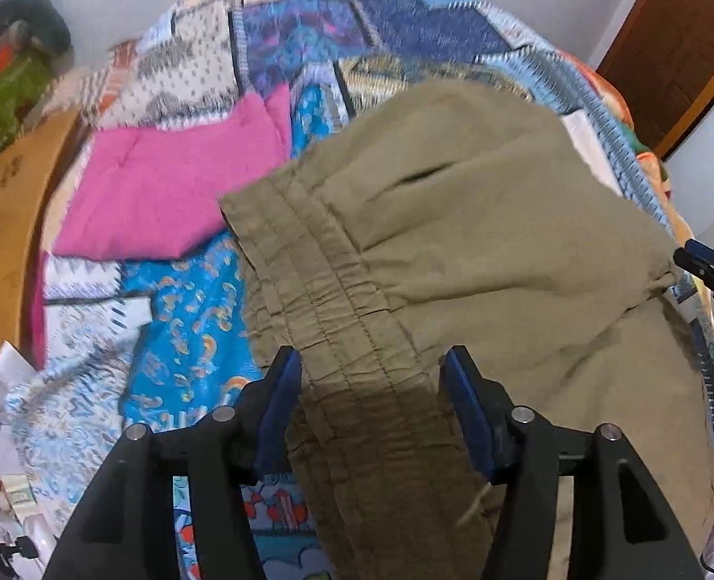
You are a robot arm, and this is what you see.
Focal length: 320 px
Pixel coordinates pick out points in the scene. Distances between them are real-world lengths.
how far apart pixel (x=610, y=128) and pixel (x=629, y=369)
0.370 m

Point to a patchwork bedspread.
(x=320, y=36)

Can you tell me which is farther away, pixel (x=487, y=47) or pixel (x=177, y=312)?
pixel (x=487, y=47)

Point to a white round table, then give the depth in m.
no white round table in view

